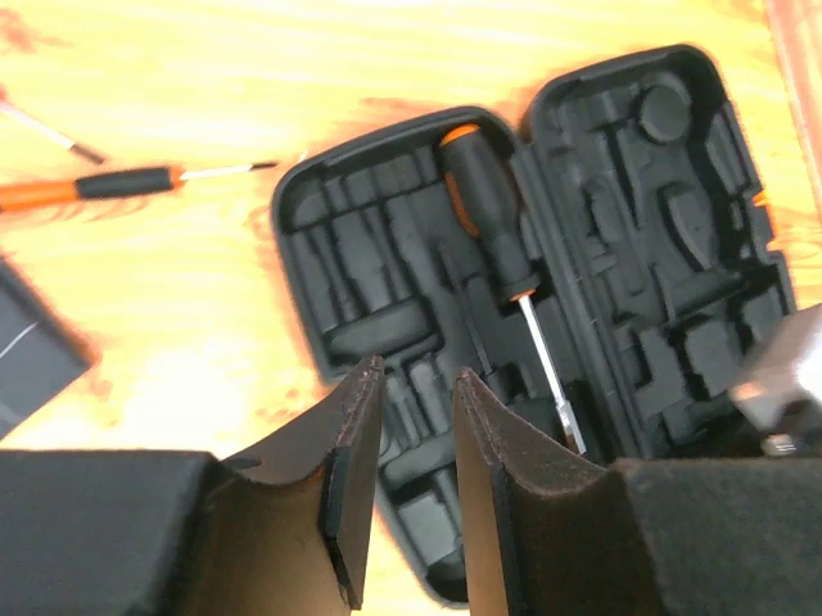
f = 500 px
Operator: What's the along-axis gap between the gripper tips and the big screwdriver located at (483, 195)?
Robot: Counting only the direction the gripper points, the big screwdriver located at (483, 195) is ahead of the jaw tips by 13.7 centimetres.
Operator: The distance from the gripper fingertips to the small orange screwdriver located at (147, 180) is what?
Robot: From the end effector fingertips to the small orange screwdriver located at (147, 180) it is 18.2 centimetres.
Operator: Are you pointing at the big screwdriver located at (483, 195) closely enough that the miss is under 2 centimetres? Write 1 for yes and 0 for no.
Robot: 0
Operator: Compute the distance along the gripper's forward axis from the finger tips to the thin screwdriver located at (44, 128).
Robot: The forward offset of the thin screwdriver located at (44, 128) from the gripper's fingertips along the tool axis is 13.7 centimetres.
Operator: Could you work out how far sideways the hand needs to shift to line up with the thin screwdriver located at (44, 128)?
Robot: In the left-right direction, the thin screwdriver located at (44, 128) is displaced from the claw by 18.4 centimetres left.
